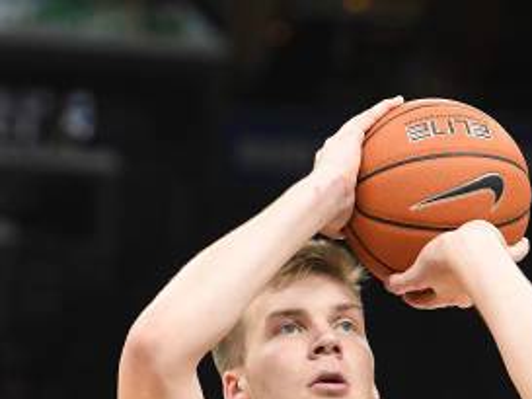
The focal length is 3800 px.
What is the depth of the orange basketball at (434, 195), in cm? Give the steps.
Opposite edges: (355, 189), (531, 189)
True span ≈ 28.9 cm
Apparent span = 531 - 355 = 176 px
Distance from the camera = focal length · true span / apparent span = 3800 · 28.9 / 176 = 624.0 cm
